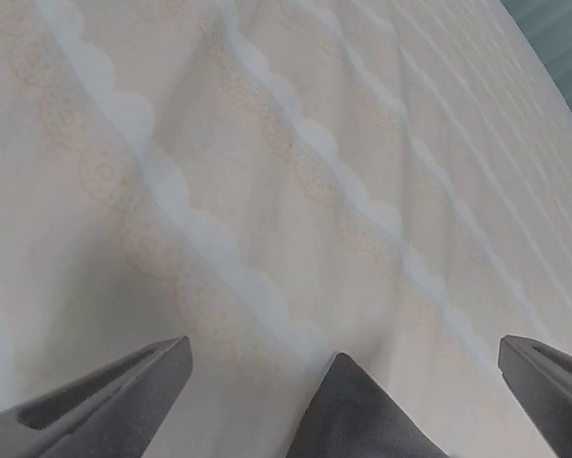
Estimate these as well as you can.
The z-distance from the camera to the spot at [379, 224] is 16.9 centimetres.
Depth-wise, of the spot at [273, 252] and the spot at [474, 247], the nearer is the spot at [273, 252].
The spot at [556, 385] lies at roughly 5.7 centimetres from the camera.
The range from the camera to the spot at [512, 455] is 17.5 centimetres.
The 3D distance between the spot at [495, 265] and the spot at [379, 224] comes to 12.7 centimetres.
